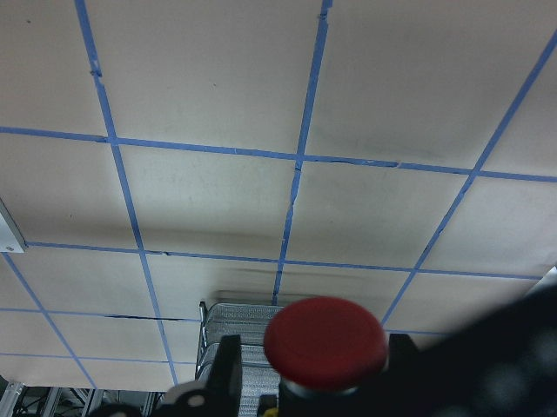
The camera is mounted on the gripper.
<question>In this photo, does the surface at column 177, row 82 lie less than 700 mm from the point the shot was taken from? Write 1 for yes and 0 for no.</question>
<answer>1</answer>
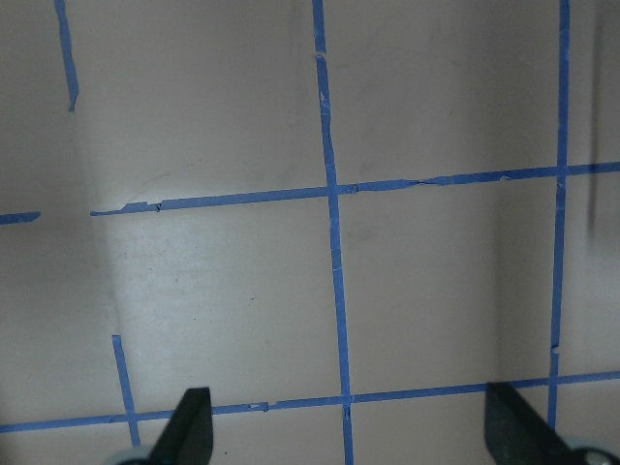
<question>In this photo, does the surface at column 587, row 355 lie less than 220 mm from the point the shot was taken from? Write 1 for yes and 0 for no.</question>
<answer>0</answer>
